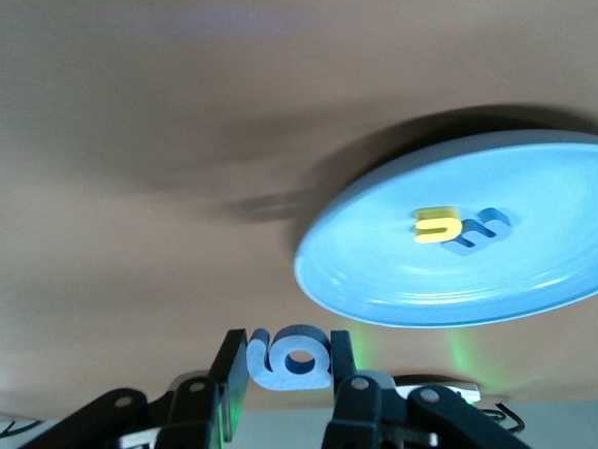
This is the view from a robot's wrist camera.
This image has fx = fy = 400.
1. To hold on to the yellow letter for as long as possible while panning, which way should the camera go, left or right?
Right
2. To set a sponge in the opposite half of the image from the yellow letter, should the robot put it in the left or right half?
Left
